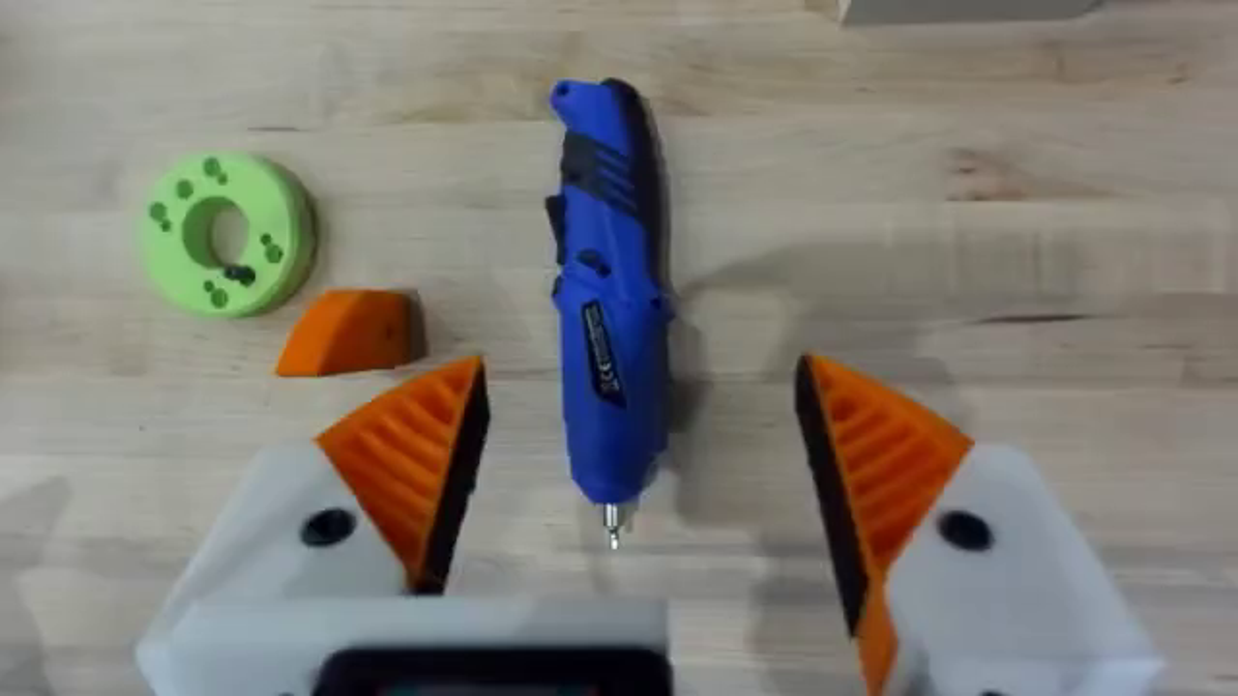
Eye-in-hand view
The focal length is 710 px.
- Farther one, the green disc or the screwdriver?
= green disc
- Looking at this picture, how long is the screwdriver? Measure in cm. Leave out the unit.
= 21.4
- What gripper opening do I need for the screwdriver? Measure in cm. Leave out the unit.
= 5.4
- I need the actual distance from the screwdriver at (604, 289) to the green disc at (229, 234), not the on-screen one. Measure in cm. Leave out the unit.
= 22.1
